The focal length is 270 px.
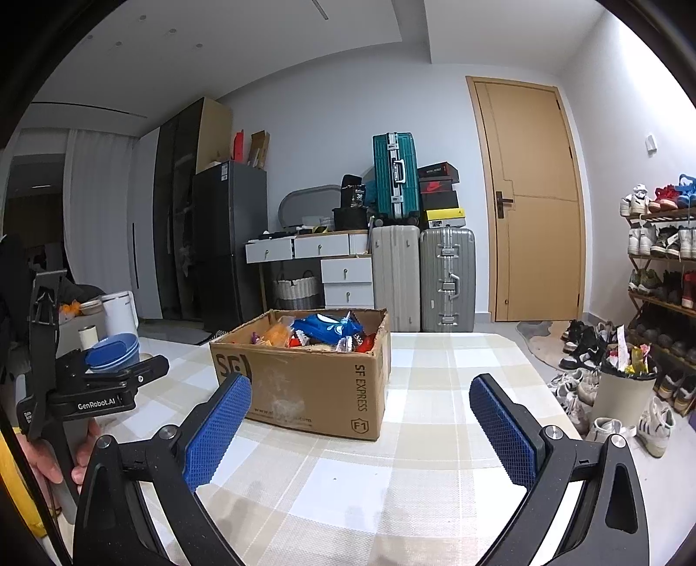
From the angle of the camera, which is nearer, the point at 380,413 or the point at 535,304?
the point at 380,413

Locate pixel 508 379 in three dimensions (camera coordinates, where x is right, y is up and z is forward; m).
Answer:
(0.239, -0.128, 0.373)

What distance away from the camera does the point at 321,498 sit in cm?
19.4

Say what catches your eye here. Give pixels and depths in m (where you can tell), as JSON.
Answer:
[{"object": "shoe rack", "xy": [662, 260]}, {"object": "blue bag", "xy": [324, 326], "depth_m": 0.331}, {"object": "bin", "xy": [623, 387]}, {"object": "box", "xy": [303, 383], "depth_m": 0.275}]

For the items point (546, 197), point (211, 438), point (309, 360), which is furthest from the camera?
point (546, 197)

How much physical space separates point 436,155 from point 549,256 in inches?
54.06

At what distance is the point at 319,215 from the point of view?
7.578 feet

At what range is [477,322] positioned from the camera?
223.7cm

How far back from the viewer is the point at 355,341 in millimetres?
361

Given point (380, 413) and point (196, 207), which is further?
point (196, 207)

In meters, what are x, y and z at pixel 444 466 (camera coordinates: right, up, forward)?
(0.084, -0.168, 0.223)

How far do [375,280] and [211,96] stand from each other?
3008 millimetres

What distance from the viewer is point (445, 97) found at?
190.7cm

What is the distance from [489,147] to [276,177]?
2.085 m

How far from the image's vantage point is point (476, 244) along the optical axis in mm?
2144

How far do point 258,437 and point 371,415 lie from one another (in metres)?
0.147

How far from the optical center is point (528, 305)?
82.69 inches

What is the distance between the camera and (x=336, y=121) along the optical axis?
2.169 m
